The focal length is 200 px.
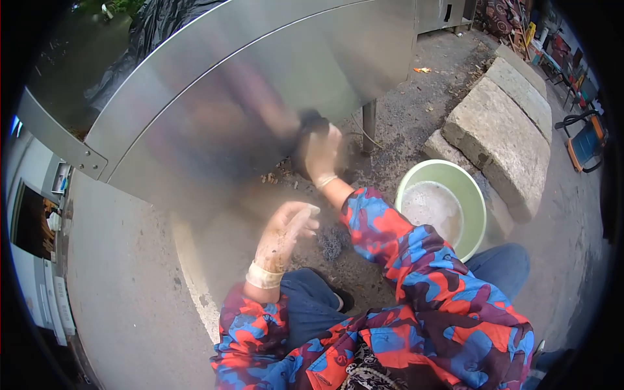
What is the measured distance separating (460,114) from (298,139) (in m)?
0.693

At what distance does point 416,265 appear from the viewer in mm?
260

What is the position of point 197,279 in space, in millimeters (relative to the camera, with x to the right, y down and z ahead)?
(-632, 477, 894)

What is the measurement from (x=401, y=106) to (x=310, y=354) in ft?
3.780

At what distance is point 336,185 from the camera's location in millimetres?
406

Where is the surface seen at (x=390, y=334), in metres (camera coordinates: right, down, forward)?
(0.083, 0.148, 0.158)

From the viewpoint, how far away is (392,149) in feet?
2.891

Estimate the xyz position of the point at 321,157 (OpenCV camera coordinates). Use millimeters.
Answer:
(20, -76, 420)

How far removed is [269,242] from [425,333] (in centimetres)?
24.5

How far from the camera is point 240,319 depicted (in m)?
0.270

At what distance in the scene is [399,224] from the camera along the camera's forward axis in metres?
0.323

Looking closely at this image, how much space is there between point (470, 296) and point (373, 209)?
237 mm

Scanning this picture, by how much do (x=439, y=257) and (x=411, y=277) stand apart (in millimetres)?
53

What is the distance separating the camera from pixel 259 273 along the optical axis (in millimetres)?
277

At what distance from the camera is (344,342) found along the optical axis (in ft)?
0.671

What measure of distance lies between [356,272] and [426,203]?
38.7cm

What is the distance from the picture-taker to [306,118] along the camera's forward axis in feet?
1.444

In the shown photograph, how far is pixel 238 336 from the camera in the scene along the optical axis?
0.255m

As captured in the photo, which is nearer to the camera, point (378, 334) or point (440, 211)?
point (378, 334)
